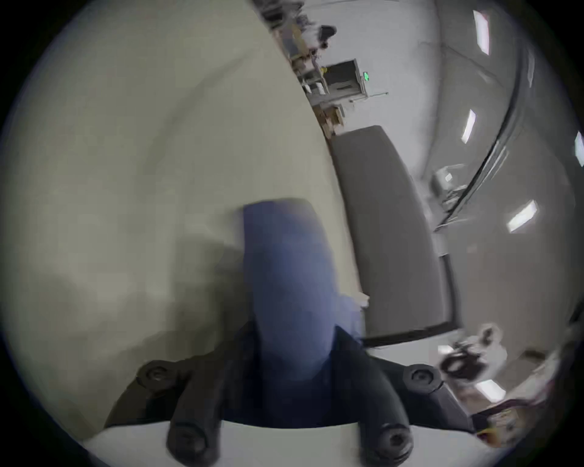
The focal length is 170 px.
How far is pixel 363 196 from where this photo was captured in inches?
39.95

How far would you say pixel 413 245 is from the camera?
0.803m

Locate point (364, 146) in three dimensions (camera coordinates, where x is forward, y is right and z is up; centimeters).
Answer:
(113.8, 55.6, 67.4)

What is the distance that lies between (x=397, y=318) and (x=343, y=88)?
709.3 cm

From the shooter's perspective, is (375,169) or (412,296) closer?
(412,296)

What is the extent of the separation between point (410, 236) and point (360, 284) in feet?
1.285

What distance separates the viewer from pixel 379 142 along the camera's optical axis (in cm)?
110.9

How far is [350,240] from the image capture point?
0.959 m

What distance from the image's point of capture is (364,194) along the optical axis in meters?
1.017

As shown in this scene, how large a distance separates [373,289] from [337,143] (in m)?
1.108

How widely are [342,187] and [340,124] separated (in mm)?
5567

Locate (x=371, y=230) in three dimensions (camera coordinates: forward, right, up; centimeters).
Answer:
(92.7, 45.6, 1.9)

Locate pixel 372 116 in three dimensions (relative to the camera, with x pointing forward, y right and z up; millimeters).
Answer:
(5186, 3079, 4545)

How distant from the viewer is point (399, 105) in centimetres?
439.8

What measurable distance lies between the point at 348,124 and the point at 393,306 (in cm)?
706.8

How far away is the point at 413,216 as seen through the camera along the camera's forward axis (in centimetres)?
85.1

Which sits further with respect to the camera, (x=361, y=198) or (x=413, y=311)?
(x=361, y=198)

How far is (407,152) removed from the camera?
6686 millimetres

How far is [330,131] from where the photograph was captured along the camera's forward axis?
15.740 ft

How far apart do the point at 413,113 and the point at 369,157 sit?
22.552 feet
